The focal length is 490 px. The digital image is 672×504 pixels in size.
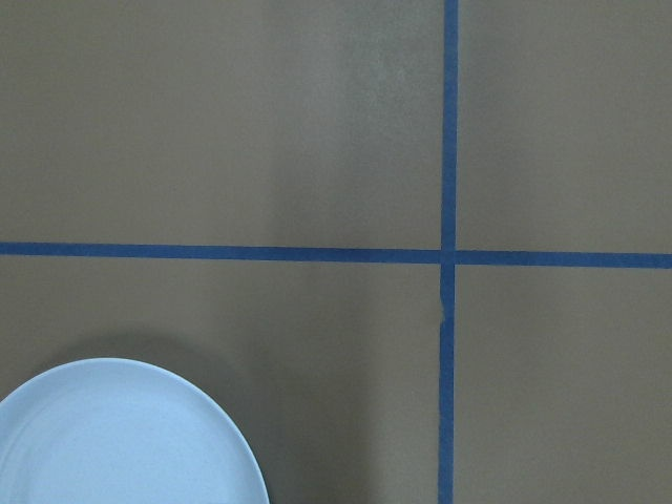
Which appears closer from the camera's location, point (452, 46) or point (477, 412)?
point (477, 412)

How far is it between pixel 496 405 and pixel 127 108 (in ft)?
1.14

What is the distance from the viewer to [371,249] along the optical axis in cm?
34.7

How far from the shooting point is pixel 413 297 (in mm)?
341

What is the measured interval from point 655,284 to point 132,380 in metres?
0.36

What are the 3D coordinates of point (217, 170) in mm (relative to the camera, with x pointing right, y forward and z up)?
(-89, 363, 60)

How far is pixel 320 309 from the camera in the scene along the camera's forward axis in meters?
0.35

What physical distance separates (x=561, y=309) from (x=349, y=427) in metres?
0.17

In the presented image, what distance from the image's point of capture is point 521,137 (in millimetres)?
344

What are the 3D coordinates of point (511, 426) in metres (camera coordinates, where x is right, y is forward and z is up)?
(0.118, 0.327, -0.119)

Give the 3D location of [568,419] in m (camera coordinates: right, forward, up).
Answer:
(0.155, 0.324, -0.113)

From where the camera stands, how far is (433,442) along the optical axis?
13.02 inches

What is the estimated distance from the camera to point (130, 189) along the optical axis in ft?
1.21

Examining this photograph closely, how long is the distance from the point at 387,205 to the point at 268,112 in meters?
0.11

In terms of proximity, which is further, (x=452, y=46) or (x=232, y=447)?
(x=452, y=46)

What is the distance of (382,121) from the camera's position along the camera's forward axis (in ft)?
1.16

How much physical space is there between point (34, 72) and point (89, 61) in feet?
0.15

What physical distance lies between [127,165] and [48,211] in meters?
0.07

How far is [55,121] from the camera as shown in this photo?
0.38 m

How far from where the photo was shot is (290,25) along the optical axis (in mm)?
369
